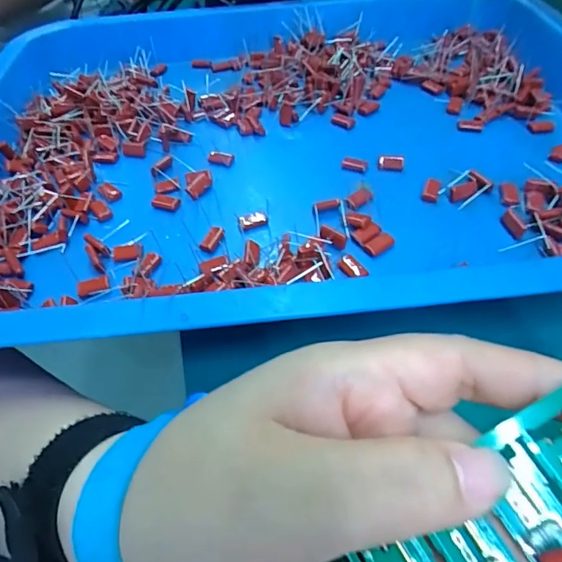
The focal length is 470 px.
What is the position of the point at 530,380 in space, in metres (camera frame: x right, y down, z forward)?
(0.067, 0.027, 0.126)

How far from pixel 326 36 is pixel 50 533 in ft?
1.29

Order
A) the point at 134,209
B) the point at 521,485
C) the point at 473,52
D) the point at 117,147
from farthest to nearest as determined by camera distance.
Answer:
the point at 473,52
the point at 117,147
the point at 134,209
the point at 521,485

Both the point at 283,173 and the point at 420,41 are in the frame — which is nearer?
the point at 283,173

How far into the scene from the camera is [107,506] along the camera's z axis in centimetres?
13.0

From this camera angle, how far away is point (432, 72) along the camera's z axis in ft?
1.19

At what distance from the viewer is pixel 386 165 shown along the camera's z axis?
0.28 m

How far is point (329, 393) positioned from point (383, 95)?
291 millimetres

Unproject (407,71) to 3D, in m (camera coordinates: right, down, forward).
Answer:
(0.099, -0.163, 0.363)

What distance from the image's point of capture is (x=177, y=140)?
31.6 centimetres

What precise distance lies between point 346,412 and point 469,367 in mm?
36

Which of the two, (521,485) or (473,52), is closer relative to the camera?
(521,485)

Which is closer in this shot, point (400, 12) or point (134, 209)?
point (134, 209)

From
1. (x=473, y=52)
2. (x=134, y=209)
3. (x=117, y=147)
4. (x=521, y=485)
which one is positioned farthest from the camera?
(x=473, y=52)

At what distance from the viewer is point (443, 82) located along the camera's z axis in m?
0.35

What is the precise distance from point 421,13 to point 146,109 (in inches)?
9.90

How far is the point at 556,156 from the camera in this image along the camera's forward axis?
289mm

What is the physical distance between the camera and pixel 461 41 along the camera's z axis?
39.3cm

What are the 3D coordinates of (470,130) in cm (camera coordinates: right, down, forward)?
(12.7, -10.2, 31.4)

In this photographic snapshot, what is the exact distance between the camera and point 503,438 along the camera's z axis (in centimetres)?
12.1

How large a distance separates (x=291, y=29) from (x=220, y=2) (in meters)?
0.07

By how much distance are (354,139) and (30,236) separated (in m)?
0.21

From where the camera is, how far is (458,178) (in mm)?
271
